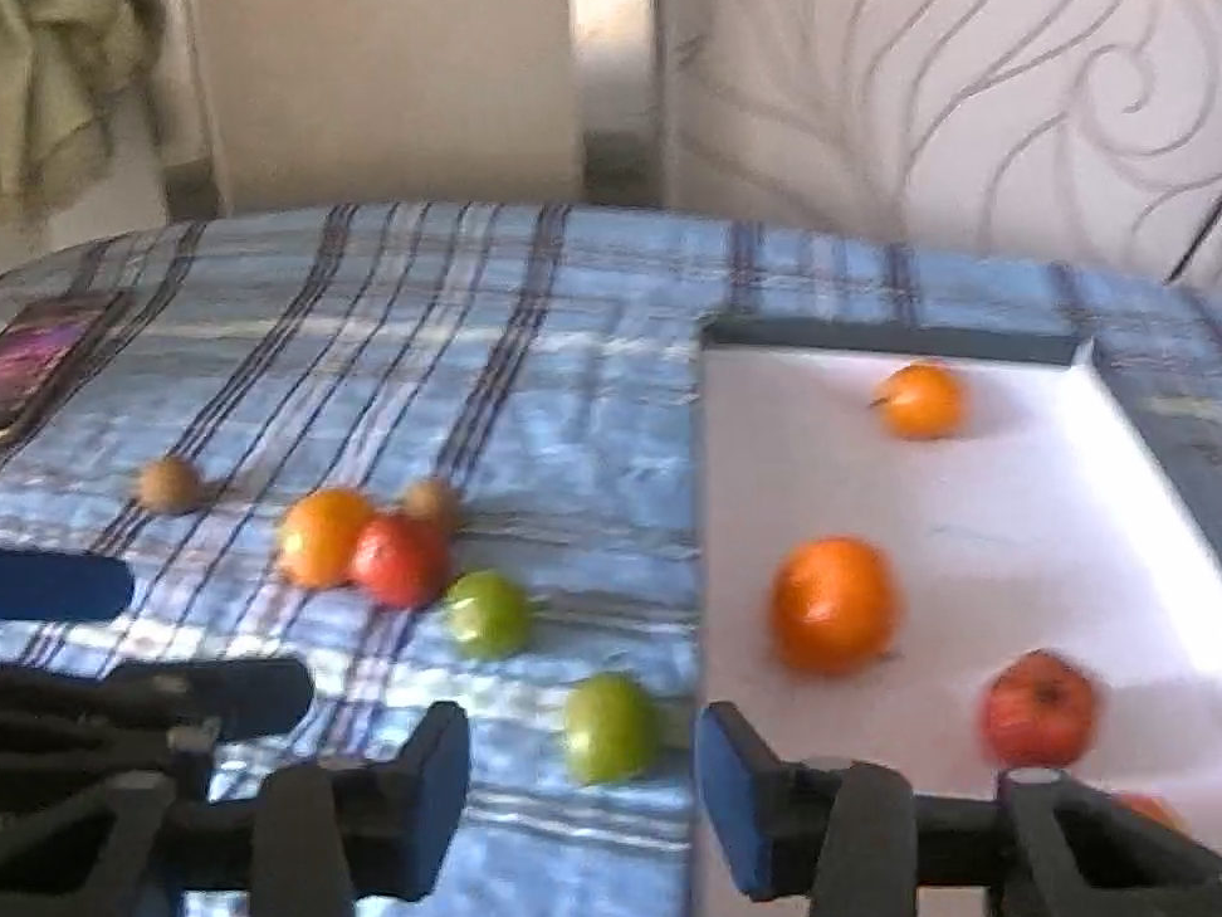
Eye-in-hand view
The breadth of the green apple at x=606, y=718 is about 1.0 in.
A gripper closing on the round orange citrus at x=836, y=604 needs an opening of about 1.5 in.
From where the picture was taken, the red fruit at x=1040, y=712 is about 8.2 in away.
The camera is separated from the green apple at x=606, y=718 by 9.3 in.
